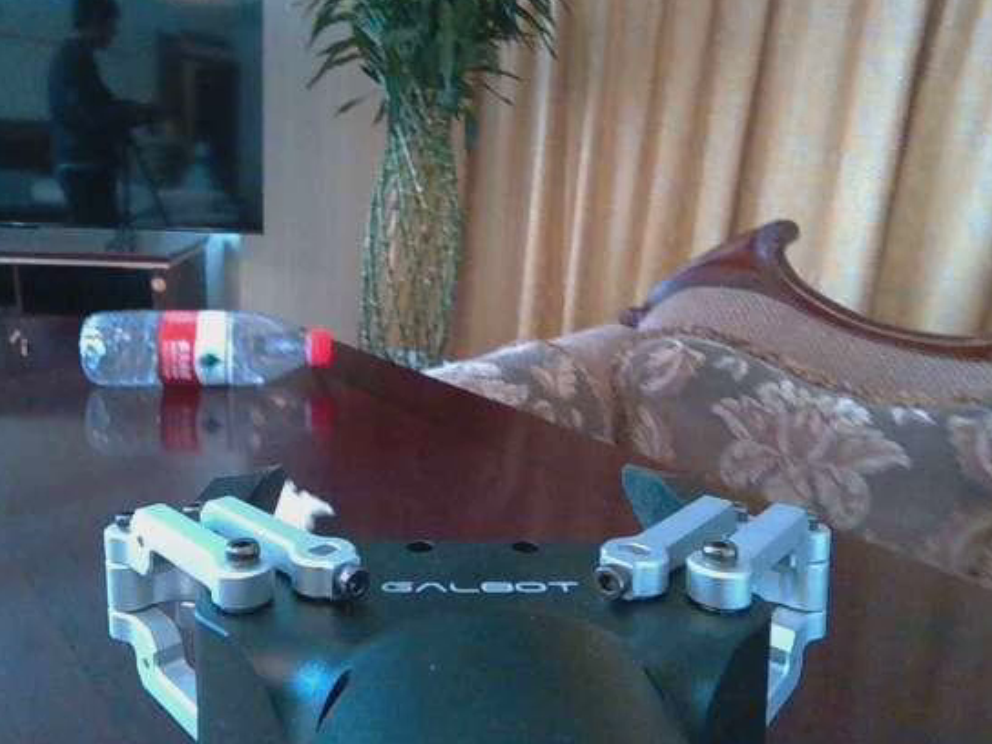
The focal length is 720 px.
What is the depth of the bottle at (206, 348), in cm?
59.3
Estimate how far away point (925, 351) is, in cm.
134.8
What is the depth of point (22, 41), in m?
2.129
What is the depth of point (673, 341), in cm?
146.4
